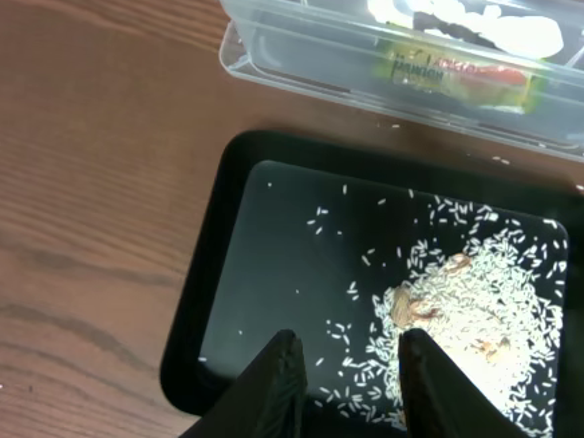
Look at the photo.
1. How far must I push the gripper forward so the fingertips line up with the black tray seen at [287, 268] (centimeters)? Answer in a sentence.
To be level with the black tray seen at [287, 268], the gripper must still advance 19.2 centimeters.
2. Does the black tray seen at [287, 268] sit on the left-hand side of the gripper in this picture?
Yes
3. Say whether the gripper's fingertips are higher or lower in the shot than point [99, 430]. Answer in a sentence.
The gripper's fingertips are higher in the shot.
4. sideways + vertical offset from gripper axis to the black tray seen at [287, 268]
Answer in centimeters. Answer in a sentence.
The alignment correction needed for the black tray seen at [287, 268] in the gripper's frame is 4.2 centimeters to the left and 11.4 centimeters down.
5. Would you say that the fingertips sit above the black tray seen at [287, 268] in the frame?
No.
